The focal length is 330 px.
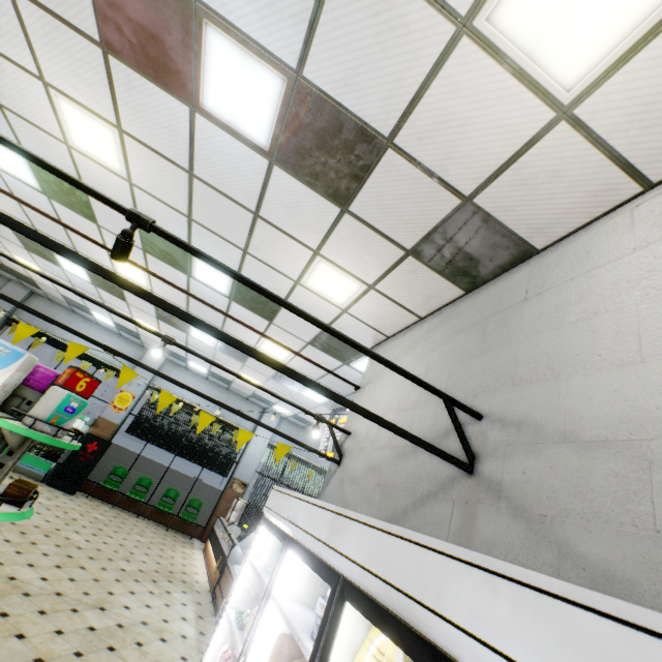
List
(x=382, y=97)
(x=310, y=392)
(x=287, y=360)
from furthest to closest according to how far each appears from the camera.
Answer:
(x=310, y=392)
(x=287, y=360)
(x=382, y=97)

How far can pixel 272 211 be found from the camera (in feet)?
13.3

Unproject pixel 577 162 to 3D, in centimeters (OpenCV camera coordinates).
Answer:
(182, -124, 244)

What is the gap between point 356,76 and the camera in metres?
2.51

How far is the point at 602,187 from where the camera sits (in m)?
2.52

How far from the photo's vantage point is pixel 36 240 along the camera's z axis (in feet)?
6.24

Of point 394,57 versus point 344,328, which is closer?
point 394,57

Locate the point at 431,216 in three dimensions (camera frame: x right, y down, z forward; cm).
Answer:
(100, -113, 328)

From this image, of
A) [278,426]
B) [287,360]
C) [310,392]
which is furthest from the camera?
[278,426]

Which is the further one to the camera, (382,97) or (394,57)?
(382,97)

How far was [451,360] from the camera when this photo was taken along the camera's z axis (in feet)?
11.7

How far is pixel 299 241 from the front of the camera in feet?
14.2

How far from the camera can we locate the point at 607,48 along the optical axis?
75.5 inches

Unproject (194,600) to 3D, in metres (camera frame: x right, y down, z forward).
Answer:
(-2.65, 5.24, 6.44)

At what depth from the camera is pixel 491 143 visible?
8.35 feet

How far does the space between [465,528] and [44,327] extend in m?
14.8

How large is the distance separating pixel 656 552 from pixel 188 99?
4.60 m

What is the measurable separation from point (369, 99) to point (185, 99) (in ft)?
6.15

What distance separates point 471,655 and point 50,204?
8168mm

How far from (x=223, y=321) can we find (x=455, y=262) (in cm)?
549

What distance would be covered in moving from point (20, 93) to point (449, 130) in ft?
16.6

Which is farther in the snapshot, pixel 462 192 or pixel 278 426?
pixel 278 426

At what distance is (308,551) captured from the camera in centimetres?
219
